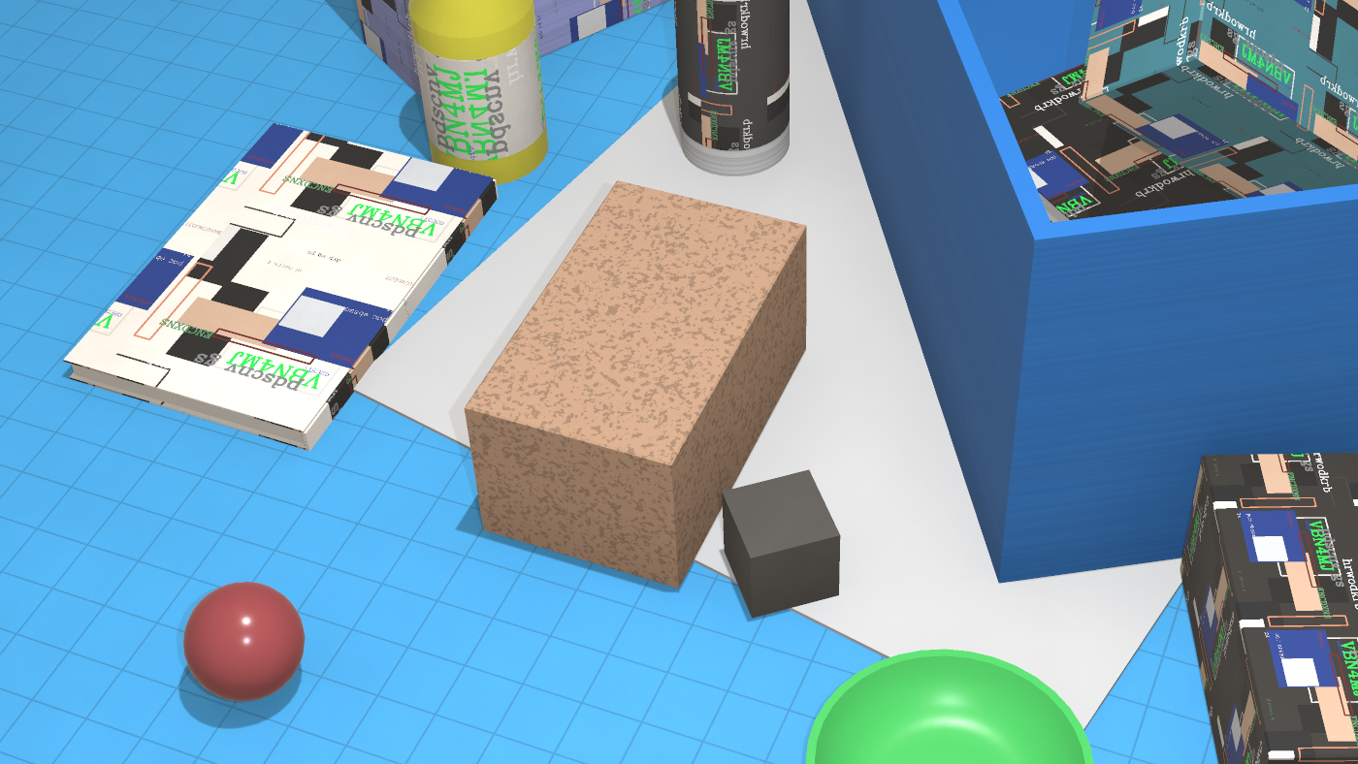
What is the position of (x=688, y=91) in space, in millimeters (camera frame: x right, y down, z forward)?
(4, -130, 945)

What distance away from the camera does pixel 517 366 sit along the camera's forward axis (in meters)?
0.783

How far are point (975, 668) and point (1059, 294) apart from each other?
141 mm

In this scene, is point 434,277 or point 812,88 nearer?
point 434,277

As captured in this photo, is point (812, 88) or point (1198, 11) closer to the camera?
point (1198, 11)

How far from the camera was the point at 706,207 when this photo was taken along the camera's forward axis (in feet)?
2.768

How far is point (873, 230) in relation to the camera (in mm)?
935

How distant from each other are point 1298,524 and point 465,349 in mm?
352

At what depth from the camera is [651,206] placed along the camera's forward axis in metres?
0.845

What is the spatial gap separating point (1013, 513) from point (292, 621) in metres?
0.262

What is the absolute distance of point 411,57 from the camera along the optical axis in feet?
3.303

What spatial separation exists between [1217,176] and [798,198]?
199 millimetres

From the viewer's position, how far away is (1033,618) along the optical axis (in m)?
0.778

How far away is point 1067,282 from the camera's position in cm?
68.5

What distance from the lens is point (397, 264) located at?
3.009 feet

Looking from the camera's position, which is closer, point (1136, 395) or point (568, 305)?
point (1136, 395)

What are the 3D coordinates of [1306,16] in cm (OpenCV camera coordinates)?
(23.6, -13.7, 79.4)
